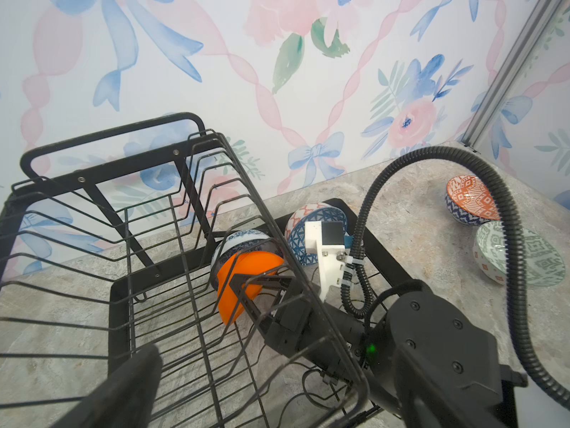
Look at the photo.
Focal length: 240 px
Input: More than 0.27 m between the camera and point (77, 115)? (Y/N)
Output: Y
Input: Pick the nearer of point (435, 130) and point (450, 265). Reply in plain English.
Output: For point (435, 130) versus point (450, 265), closer to the camera is point (450, 265).
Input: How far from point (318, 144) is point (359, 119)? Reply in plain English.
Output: Taking depth into account, point (359, 119) and point (318, 144) are 0.107 m apart.
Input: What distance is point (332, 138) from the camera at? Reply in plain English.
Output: Measured from the camera, point (332, 138) is 0.557 m away.
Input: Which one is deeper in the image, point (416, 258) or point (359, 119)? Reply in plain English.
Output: Of point (359, 119) and point (416, 258), the camera is farther from point (359, 119).
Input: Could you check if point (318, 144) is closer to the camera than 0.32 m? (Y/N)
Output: N
